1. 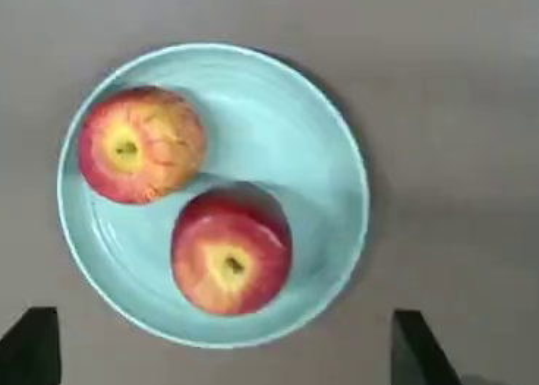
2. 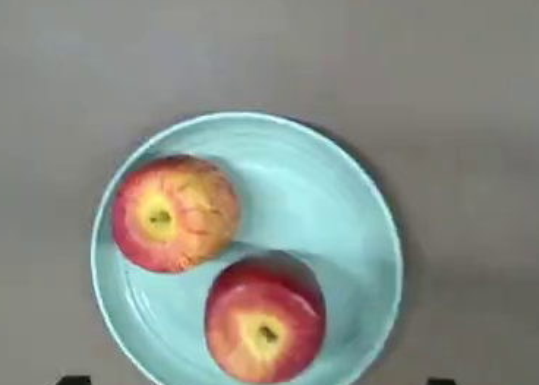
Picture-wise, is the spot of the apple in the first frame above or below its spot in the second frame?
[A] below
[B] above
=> [B] above
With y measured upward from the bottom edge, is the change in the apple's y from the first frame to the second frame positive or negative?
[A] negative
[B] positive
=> [A] negative
